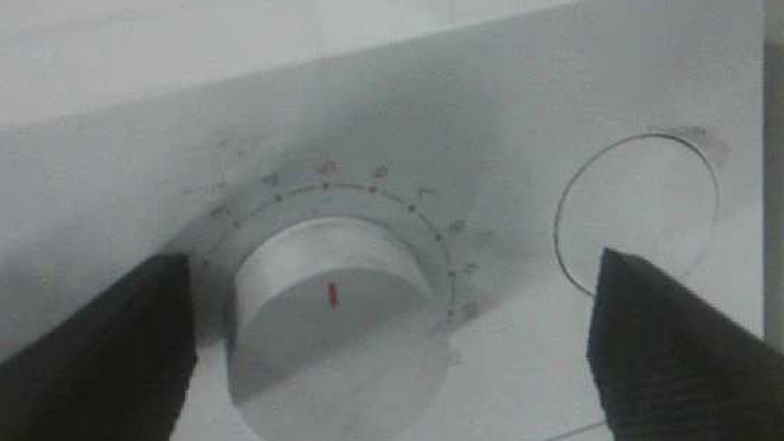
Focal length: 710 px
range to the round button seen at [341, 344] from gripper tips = 0.4 inches
